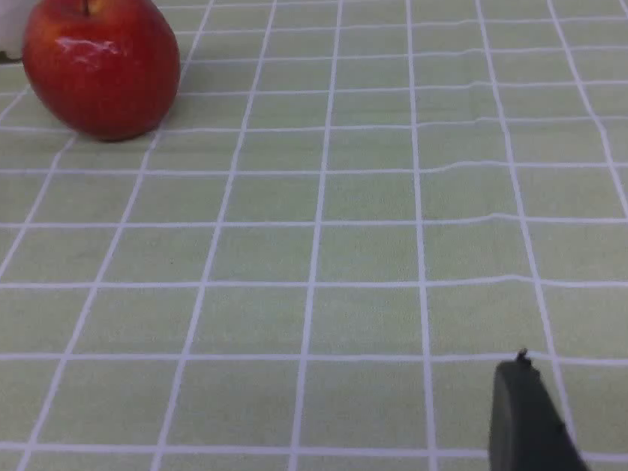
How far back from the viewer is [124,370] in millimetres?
272

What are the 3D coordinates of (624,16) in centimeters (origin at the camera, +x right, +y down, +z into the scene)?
(20.5, -14.4, 44.9)

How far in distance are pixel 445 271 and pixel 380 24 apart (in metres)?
0.24

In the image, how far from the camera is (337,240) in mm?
317

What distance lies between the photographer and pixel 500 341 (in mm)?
266

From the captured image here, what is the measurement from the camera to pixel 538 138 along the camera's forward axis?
1.185ft

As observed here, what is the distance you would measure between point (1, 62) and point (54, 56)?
158 mm

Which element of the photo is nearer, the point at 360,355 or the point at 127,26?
the point at 360,355

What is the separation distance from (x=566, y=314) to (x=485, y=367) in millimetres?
44

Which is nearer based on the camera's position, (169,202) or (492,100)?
(169,202)

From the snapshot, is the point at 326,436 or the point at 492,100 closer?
the point at 326,436

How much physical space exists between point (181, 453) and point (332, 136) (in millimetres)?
199

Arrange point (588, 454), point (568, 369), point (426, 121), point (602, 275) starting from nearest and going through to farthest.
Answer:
1. point (588, 454)
2. point (568, 369)
3. point (602, 275)
4. point (426, 121)

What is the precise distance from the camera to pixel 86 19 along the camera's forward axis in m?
0.35

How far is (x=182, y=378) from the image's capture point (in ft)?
0.87

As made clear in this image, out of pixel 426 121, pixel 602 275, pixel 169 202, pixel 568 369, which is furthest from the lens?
pixel 426 121

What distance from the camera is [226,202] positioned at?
343mm

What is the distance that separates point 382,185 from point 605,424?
156 mm

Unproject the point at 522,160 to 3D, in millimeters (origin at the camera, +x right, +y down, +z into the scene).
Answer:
(107, -38, 348)

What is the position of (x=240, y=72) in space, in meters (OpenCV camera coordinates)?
(-0.047, -0.104, 0.438)

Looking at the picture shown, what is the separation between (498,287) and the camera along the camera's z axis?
0.943 ft

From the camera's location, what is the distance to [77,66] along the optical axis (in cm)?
34.3

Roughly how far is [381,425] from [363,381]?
0.02m
